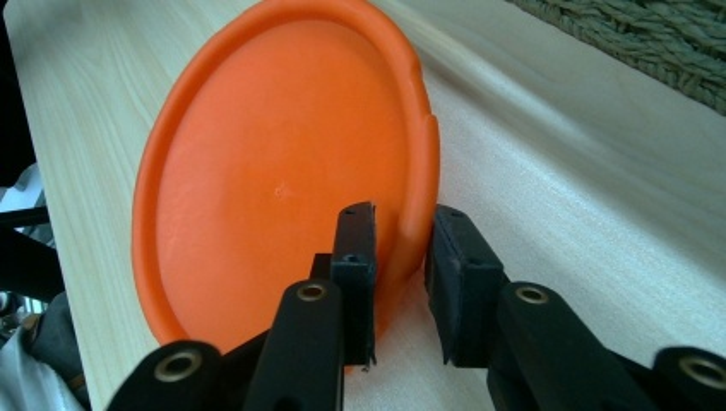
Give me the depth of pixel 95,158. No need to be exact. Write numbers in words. two hundred twenty-seven millimetres
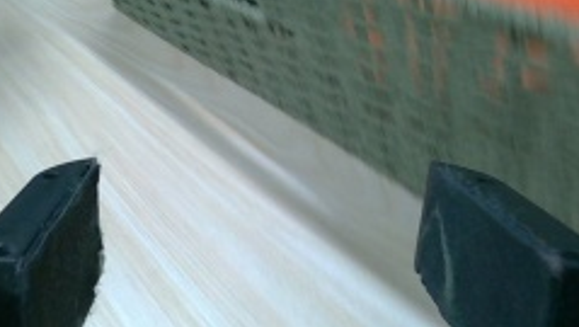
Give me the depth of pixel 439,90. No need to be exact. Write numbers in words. one hundred eighty-six millimetres
